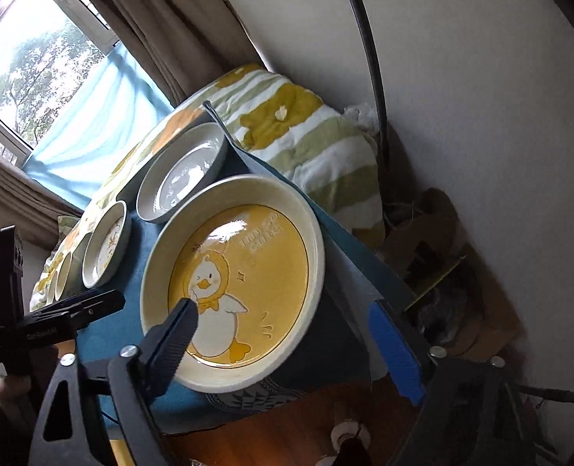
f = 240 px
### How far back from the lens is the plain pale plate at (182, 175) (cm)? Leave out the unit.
35.4

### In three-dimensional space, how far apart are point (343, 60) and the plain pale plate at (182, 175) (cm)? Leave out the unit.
56.8

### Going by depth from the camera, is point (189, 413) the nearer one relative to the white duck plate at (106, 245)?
yes

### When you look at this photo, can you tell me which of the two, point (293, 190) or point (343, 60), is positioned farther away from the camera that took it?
point (343, 60)

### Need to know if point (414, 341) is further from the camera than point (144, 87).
no

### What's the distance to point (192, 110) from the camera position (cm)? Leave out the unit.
91.1

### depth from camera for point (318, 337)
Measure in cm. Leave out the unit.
16.9

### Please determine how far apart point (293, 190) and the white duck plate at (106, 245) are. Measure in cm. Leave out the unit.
41.9

